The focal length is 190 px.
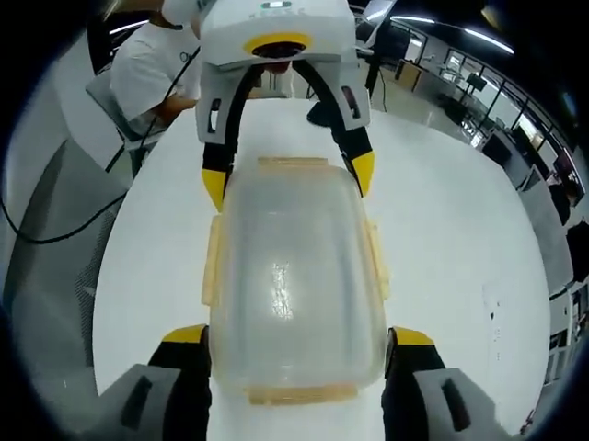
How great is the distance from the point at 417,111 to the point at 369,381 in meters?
3.510

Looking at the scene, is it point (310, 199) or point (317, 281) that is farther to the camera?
point (310, 199)

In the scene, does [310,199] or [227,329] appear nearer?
[227,329]

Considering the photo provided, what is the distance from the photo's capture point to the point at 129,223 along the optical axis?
20.2 cm

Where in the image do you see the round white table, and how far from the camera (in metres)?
(443, 239), 0.223 metres

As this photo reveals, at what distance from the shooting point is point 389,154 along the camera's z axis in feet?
0.977

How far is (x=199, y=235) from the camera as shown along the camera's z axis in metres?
0.203

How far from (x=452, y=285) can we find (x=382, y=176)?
190mm

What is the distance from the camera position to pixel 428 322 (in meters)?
0.169

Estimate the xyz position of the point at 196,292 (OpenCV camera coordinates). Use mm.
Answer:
(-100, 59, 173)

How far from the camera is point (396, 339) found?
8.2 cm

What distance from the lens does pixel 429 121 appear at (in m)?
2.072

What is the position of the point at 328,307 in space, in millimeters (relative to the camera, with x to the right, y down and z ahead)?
(19, 41, 102)

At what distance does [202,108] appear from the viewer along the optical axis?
108 mm

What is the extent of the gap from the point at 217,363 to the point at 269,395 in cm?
3.4

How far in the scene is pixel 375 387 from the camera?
137mm

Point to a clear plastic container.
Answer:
(291, 267)

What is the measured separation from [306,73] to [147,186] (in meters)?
0.277

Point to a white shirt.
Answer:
[153, 65]

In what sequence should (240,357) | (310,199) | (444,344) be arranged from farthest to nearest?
(444,344) > (310,199) > (240,357)
